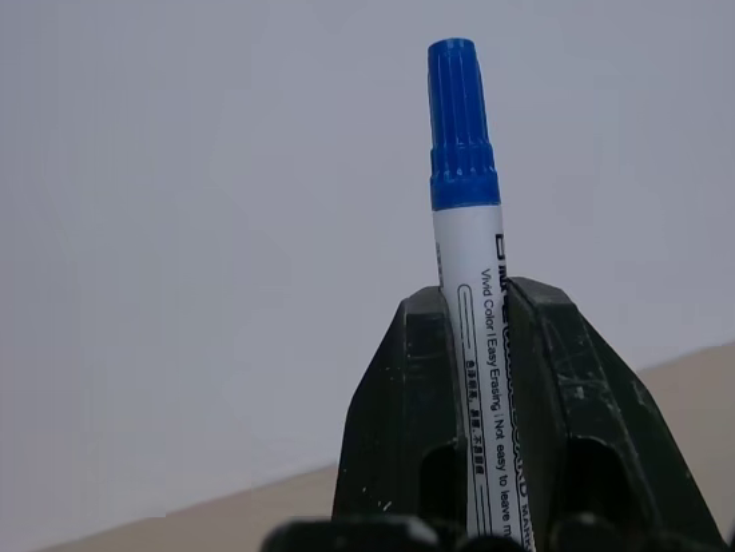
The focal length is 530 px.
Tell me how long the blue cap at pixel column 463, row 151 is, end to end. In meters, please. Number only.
0.032
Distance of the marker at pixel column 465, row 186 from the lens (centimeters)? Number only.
9.4
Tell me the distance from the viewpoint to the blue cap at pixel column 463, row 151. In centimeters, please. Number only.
9.5
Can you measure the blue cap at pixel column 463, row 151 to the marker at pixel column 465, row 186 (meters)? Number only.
0.006
